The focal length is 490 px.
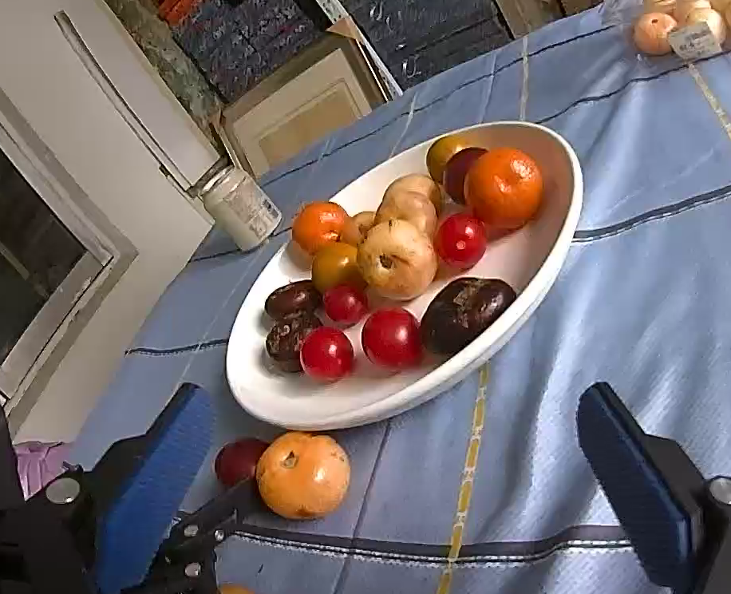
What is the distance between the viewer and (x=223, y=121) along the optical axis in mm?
1579

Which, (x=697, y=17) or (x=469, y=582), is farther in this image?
(x=697, y=17)

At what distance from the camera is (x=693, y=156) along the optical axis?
0.229m

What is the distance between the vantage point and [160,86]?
150.7 centimetres

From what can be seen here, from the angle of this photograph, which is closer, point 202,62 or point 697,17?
point 697,17

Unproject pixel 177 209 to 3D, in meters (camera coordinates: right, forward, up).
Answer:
(-0.636, 1.549, 0.284)

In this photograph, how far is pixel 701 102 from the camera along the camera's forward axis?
0.823ft

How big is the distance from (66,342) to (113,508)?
1.391 m

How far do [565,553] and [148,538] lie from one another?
0.430ft

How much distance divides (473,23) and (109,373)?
1.427m

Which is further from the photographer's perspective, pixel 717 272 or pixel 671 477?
pixel 717 272

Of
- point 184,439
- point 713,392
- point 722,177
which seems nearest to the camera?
point 184,439

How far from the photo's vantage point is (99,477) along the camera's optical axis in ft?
0.258

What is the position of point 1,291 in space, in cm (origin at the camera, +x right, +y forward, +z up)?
(-108.9, 117.2, -0.8)

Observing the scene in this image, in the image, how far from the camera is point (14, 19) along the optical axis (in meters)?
1.100

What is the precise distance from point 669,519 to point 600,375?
0.131 meters

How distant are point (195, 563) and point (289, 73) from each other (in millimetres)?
1427

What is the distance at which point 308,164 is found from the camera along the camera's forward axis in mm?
675

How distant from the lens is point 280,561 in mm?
220

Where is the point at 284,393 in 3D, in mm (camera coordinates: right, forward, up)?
(-49, 288, -58)

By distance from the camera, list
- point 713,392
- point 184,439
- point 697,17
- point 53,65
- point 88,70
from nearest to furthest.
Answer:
point 184,439, point 713,392, point 697,17, point 53,65, point 88,70

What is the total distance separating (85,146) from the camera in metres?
1.315

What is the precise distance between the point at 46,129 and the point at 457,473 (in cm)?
154.8
